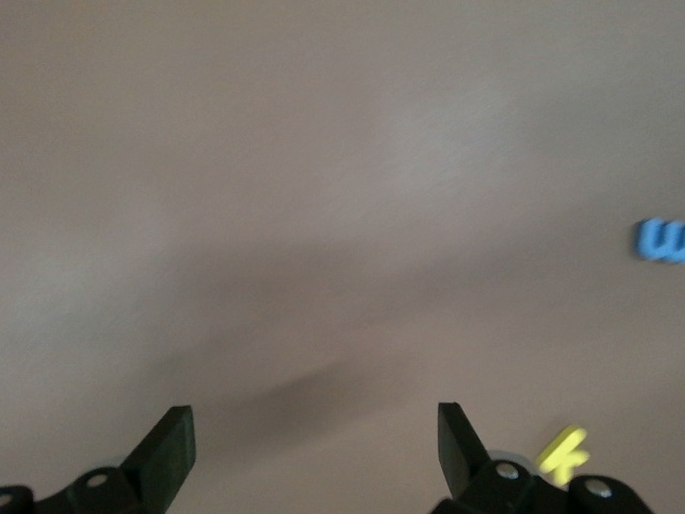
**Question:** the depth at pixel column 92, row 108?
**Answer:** 246 mm

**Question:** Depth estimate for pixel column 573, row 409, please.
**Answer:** 273 mm

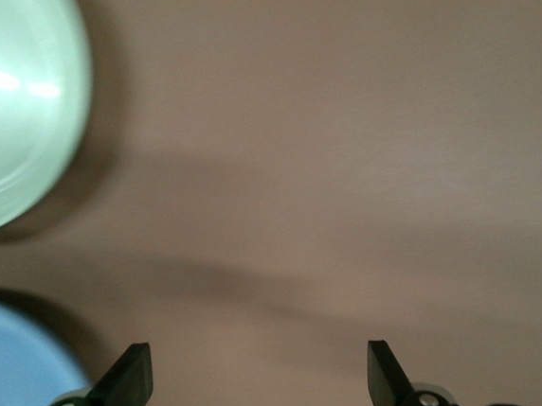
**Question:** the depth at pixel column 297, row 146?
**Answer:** 241 mm

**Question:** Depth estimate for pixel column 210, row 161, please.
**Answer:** 241 mm

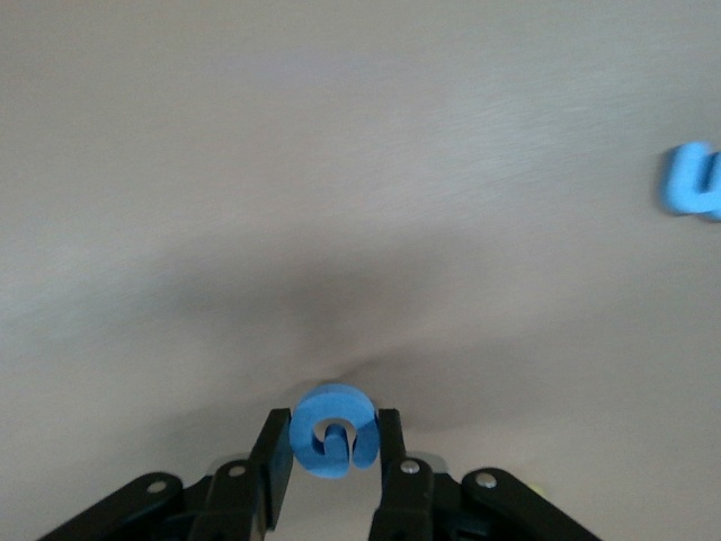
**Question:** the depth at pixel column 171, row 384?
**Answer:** 174 mm

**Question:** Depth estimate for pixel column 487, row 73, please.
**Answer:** 157 mm

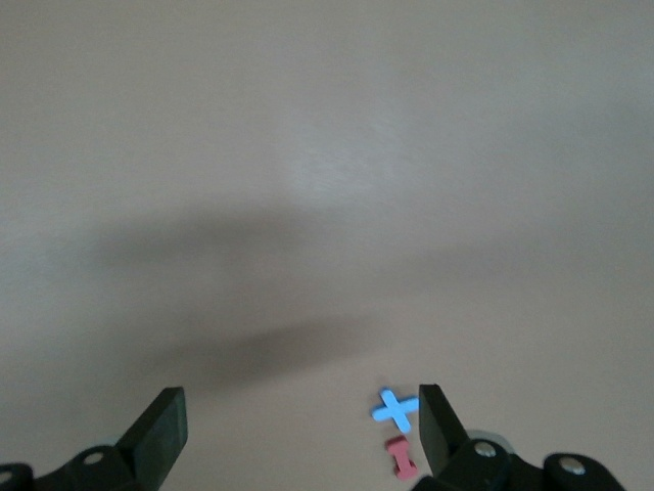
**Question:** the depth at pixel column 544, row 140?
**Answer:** 296 mm

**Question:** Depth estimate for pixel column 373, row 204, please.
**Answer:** 287 mm

